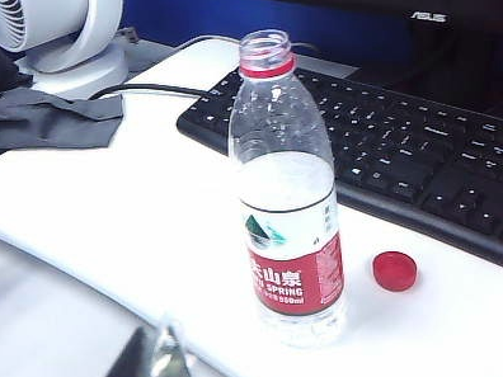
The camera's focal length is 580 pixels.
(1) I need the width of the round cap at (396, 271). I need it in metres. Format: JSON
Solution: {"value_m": 0.032}
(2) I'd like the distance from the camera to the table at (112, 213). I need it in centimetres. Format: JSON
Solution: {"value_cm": 56.5}
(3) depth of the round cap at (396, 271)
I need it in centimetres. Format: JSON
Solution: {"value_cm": 44.3}
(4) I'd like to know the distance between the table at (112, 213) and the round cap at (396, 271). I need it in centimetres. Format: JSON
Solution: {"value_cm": 26.8}
